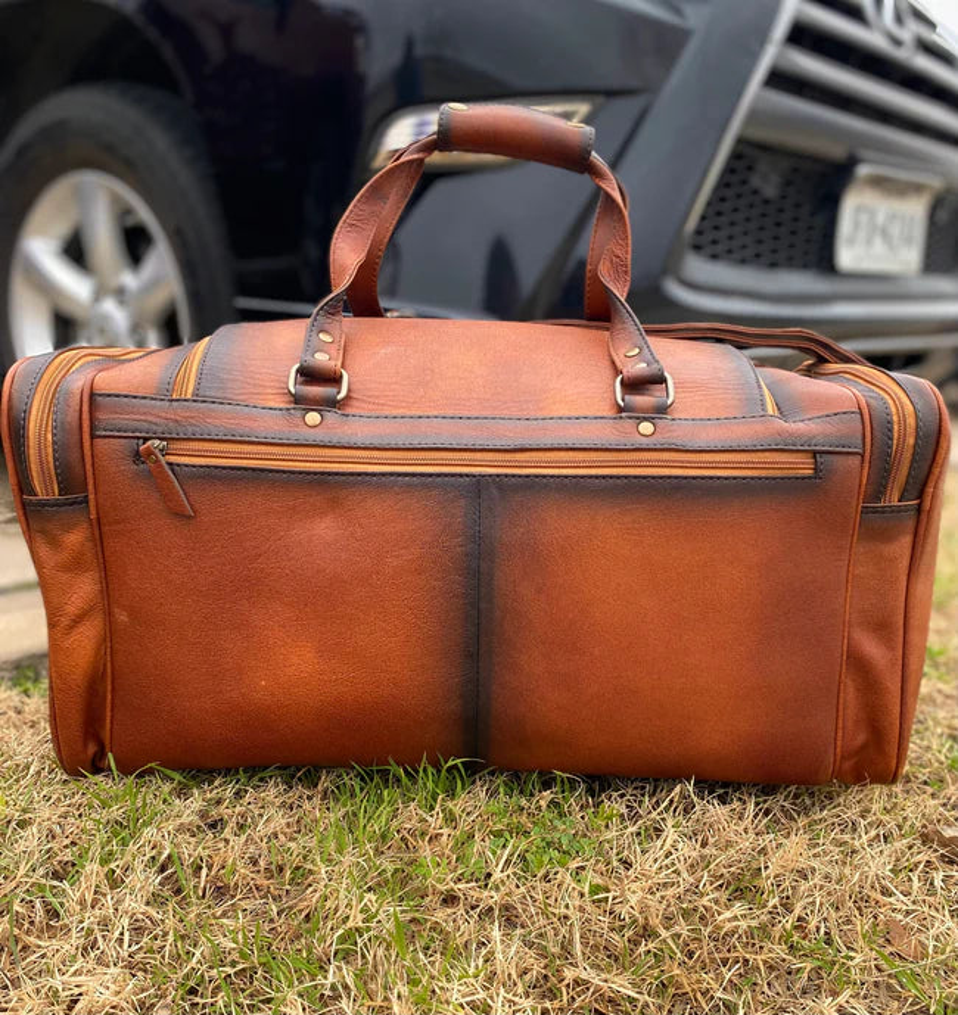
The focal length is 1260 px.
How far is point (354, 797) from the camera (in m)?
1.292
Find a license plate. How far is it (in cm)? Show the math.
Position in the image: (883, 223)
Opposite edges: (862, 274), (902, 176)
Size in pixels = sqrt((902 - 862)^2 + (274 - 176)^2) = 106 px
Real size ≈ 16.0 cm
Distance = focal length * real size / size in pixels = 1260 * 16.0 / 106 = 190.2 cm
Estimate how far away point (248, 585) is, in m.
1.217
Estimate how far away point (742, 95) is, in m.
1.549
